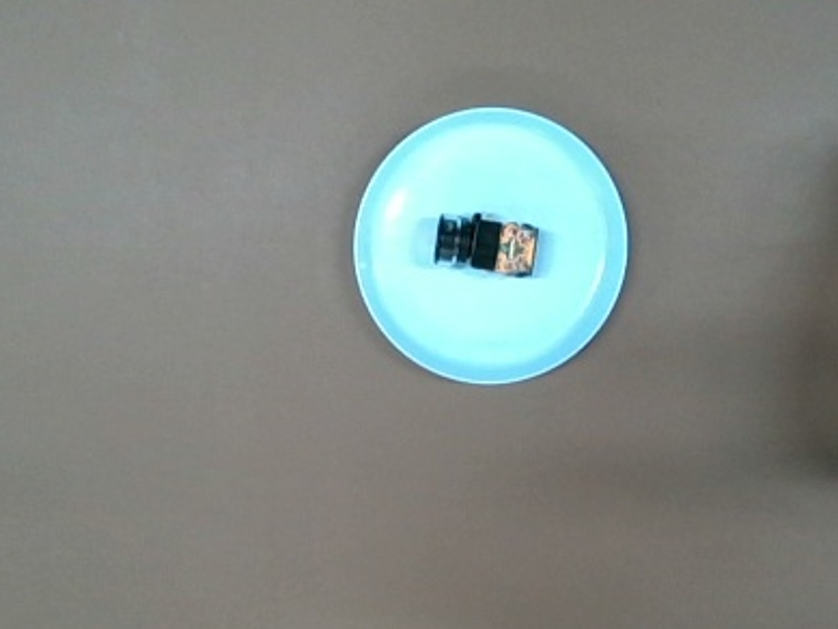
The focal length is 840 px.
Input: Determine whether the light blue plate is wider than 30 cm.
A. No B. Yes
Output: A
Input: depth from camera for the light blue plate
A. 59.2 cm B. 108.6 cm C. 17.6 cm D. 32.3 cm
Output: A
